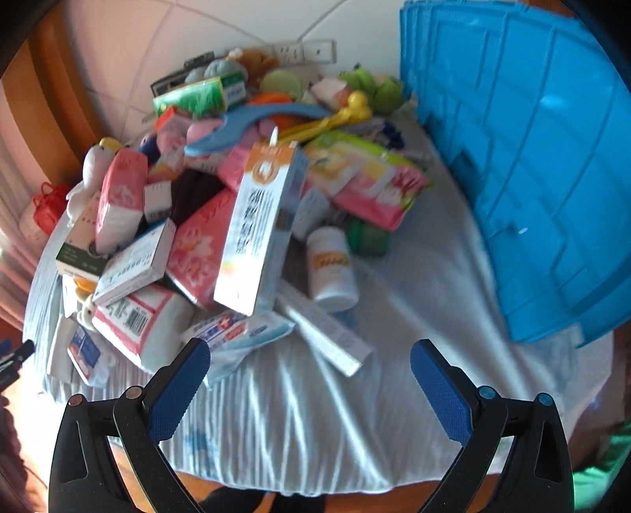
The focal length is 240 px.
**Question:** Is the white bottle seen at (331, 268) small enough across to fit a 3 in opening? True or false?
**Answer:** true

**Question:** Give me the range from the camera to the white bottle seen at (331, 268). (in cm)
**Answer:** 22.2 cm

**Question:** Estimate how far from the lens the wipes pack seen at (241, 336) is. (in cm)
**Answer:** 20.2 cm

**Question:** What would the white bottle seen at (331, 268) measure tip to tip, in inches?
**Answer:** 3.4 in

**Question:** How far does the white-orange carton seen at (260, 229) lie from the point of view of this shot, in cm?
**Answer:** 18.6 cm

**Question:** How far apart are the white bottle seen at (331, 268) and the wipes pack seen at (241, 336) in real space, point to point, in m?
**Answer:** 0.101 m

